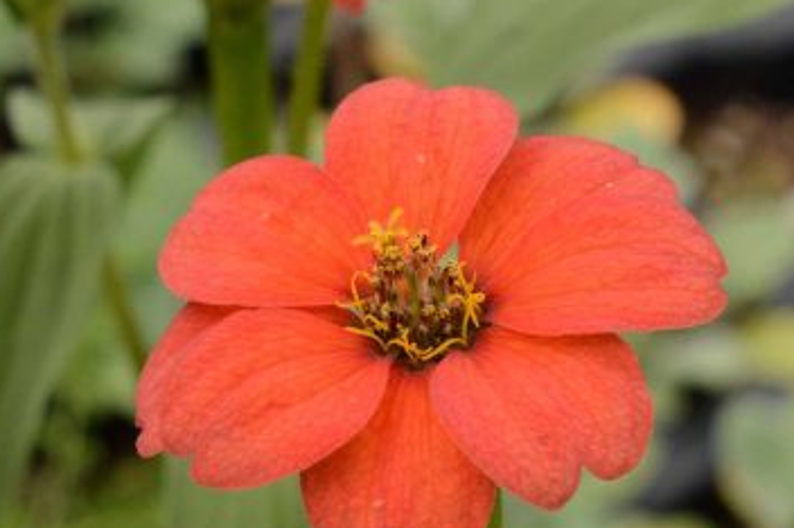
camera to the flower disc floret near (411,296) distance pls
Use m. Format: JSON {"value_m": 0.248}
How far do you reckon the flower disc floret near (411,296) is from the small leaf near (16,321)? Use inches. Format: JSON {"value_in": 3.7}
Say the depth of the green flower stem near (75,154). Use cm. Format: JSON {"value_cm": 34.3}
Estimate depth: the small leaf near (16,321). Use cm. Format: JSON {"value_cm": 33.3}
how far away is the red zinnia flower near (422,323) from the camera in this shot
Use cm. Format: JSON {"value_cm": 24.8}
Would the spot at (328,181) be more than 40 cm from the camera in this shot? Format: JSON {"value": false}
